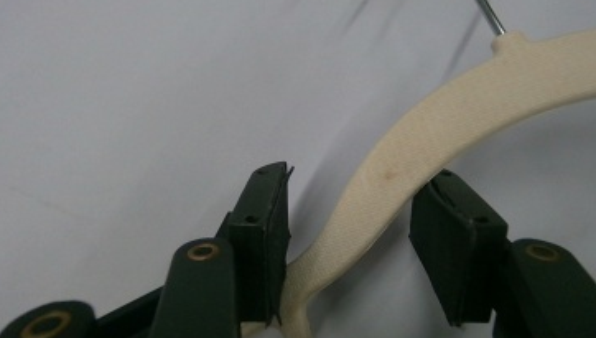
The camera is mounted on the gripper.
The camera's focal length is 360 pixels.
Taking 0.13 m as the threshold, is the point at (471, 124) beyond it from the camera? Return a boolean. false
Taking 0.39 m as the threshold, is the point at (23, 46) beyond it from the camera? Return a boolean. false
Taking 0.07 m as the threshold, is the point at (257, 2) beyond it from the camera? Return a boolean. true
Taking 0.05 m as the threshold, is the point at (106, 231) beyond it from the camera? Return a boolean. true
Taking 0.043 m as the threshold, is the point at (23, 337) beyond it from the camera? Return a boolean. true
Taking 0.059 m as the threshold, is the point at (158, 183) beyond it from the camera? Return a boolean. true
